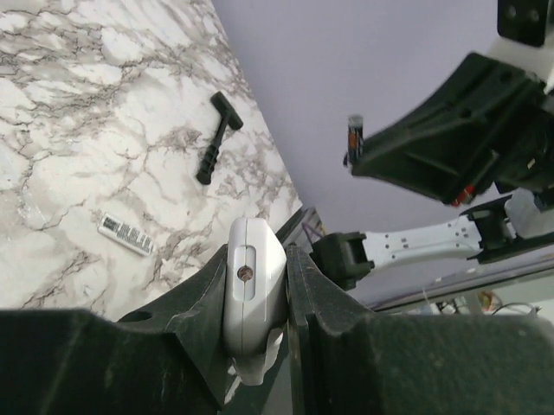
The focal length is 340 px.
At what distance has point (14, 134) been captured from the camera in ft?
0.88

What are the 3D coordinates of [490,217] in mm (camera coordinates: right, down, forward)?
(337, 9, 537)

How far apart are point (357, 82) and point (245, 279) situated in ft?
2.36

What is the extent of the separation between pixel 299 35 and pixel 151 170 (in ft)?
1.73

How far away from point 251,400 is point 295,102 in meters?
0.62

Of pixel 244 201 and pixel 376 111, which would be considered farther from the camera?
pixel 376 111

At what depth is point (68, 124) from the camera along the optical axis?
316mm

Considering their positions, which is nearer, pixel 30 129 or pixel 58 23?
pixel 30 129

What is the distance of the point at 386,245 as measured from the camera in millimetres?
522

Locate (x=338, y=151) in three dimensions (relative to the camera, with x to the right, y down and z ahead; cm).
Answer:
(13.7, -14.0, 79.2)

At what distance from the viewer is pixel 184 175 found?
449 millimetres

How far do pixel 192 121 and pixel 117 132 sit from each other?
15.8cm

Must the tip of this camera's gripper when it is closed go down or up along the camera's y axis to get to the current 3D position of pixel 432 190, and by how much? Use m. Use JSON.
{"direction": "up", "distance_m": 0.035}

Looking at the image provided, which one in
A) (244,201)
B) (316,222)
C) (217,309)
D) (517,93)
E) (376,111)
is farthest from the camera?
(316,222)

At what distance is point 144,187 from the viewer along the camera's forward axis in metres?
0.38

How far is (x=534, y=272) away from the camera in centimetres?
71.5

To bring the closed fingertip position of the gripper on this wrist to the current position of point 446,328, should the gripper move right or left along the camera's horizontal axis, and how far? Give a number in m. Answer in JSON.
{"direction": "right", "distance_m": 0.023}

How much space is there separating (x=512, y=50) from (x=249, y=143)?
484mm

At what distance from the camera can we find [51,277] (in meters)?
0.26

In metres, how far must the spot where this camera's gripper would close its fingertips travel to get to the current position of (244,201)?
0.42

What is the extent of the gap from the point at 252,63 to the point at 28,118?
594 mm

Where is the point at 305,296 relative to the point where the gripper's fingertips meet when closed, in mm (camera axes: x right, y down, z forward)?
(13, 4, -59)

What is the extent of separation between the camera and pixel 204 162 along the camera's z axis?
488 millimetres

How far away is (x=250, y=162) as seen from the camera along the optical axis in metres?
0.64

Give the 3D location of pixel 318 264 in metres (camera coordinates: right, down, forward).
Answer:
(0.060, 0.083, 0.529)

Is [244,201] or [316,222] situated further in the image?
[316,222]

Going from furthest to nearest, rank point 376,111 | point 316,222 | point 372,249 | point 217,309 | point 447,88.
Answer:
1. point 316,222
2. point 376,111
3. point 372,249
4. point 447,88
5. point 217,309
